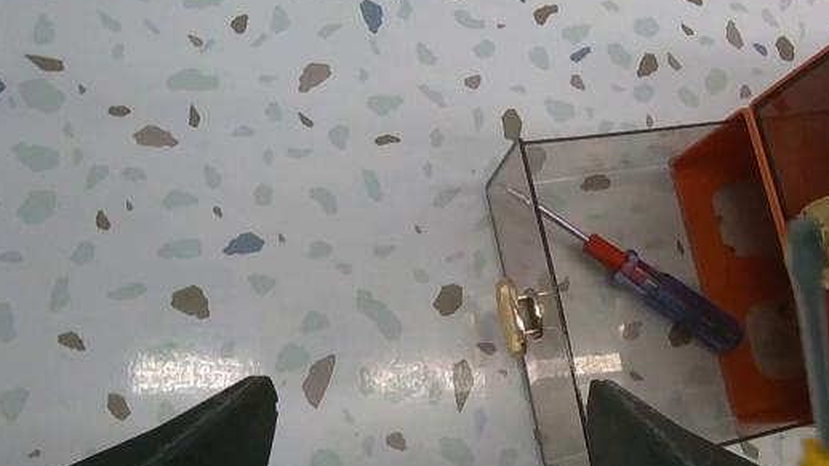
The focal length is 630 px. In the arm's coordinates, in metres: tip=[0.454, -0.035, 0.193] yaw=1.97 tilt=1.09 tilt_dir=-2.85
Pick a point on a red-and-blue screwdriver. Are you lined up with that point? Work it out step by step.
Red-and-blue screwdriver: pixel (672, 300)
Going straight down, the gripper lands at: (373, 417)
Offset right in the picture: about 0.161 m
Offset up in the picture: about 0.065 m
Picture right, in the arm's axes = (cos(yaw), sin(yaw)) = (cos(1.97), sin(1.97)) = (-0.389, 0.921)
Picture up, in the arm's axes = (-sin(yaw), cos(yaw)) = (-0.921, -0.389)
Move = offset right * picture right + offset up * picture up = 0.161 * (-0.389, 0.921) + 0.065 * (-0.921, -0.389) = (-0.122, 0.123) m
Target = tip + move = (0.454, -0.035) + (-0.122, 0.123) = (0.332, 0.088) m
Length of the move = sqrt((-0.122)^2 + 0.123^2) = 0.173 m
Lined up (within 0.02 m)? 0.173 >= 0.02, so no
